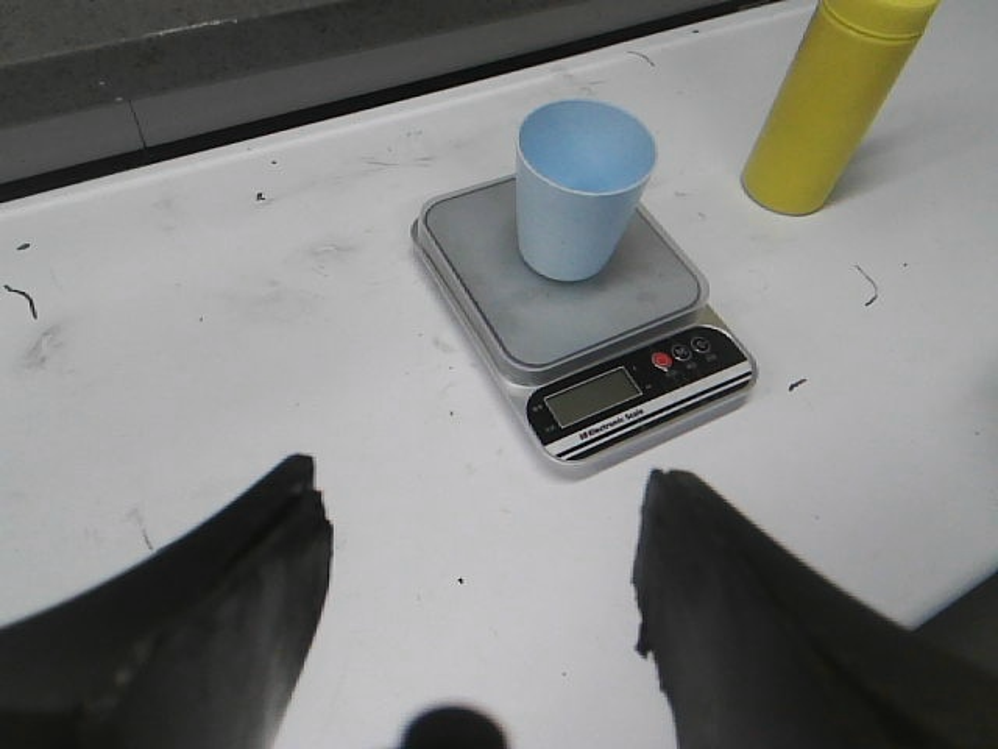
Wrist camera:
Q1. If the yellow bottle @ 858,46 were pushed a little toward the left edge of the frame, would it get farther from the centre?
A1. no

Q2. Does a push to the right in the image carry the yellow bottle @ 858,46 toward or away from the cup?
A2. away from

